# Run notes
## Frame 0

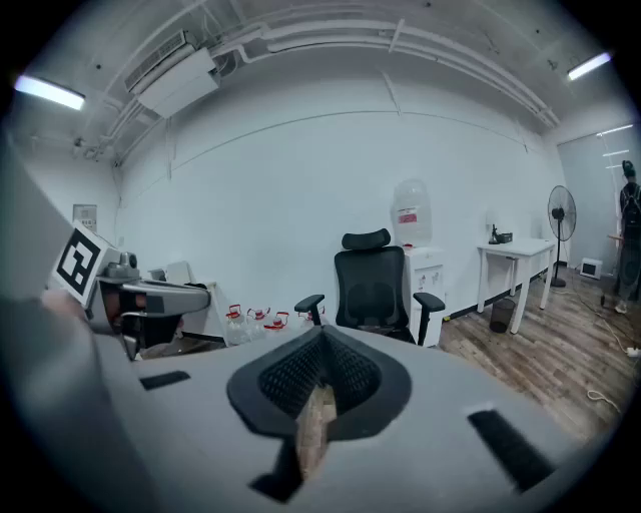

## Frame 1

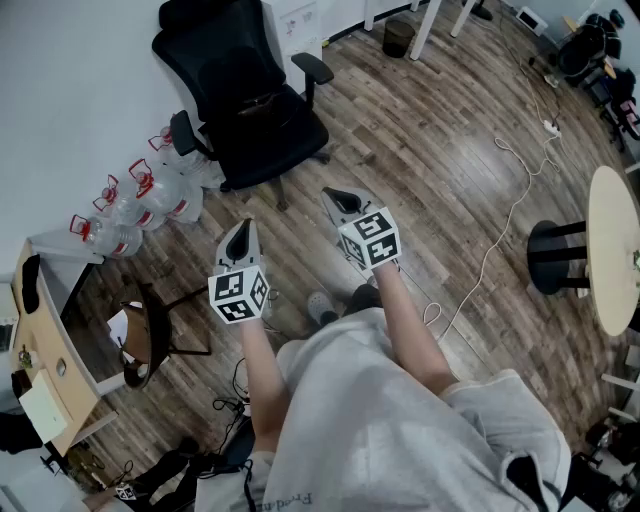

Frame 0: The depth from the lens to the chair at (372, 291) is 1006 mm.
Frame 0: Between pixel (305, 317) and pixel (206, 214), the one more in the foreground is pixel (305, 317).
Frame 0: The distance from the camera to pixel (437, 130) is 1044 mm.
